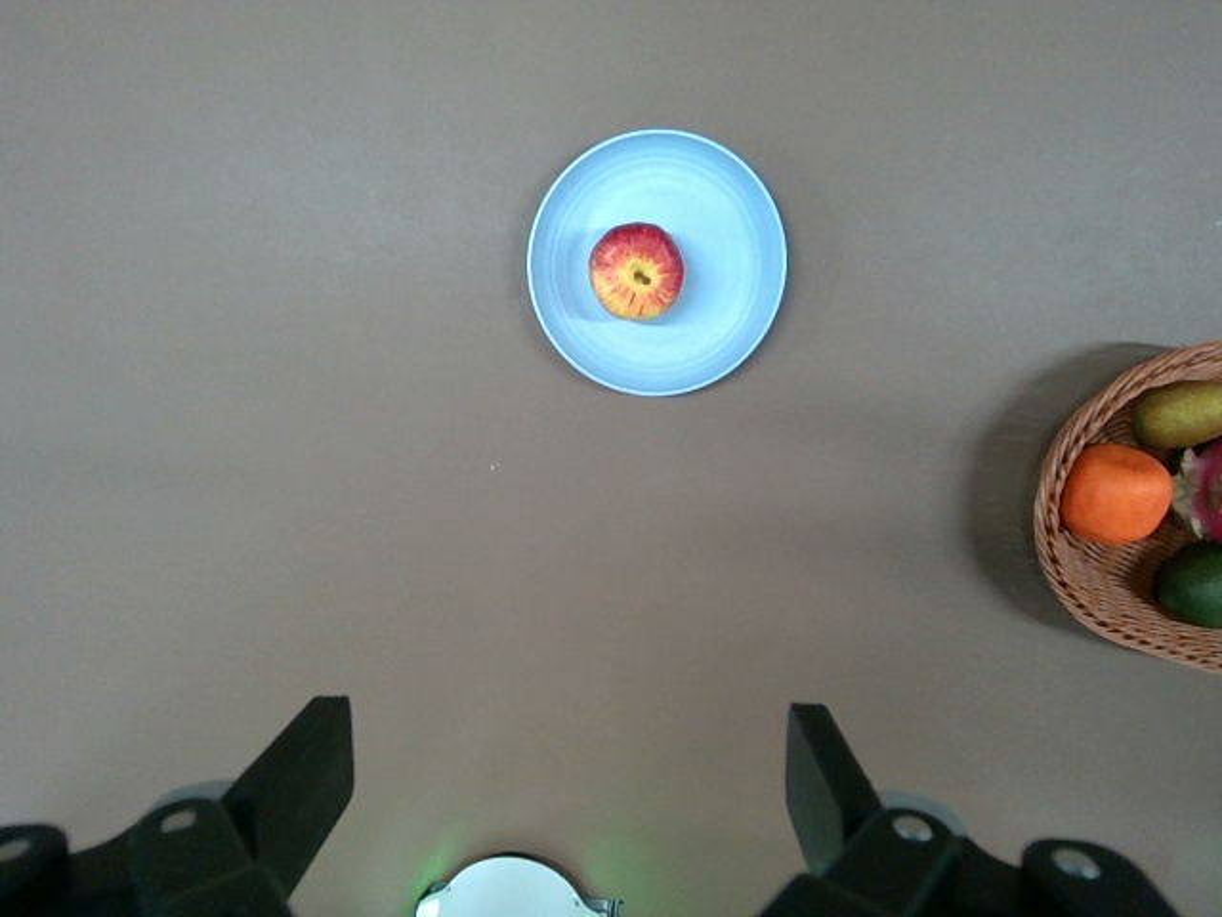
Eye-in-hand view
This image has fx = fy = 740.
Prompt: Which one is physically more compact, the blue plate seen at column 676, row 180 or the apple seen at column 634, row 258?
Response: The apple

Prompt: quick one: does the dark green fruit seen at column 1190, row 577 move right or left to get to the blue plate seen at column 676, row 180?
Response: Left

Prompt: Find the dark green fruit seen at column 1190, row 577 in the image. Is the apple seen at column 634, row 258 to the right or left of it?
Response: Left

Prompt: To reach the dark green fruit seen at column 1190, row 577, which vertical direction in the picture must the blue plate seen at column 676, row 180 travel?
Response: Down

Prompt: Tell me whether the dark green fruit seen at column 1190, row 577 needs to go down or up in the image to reach the apple seen at column 634, row 258.
Response: Up

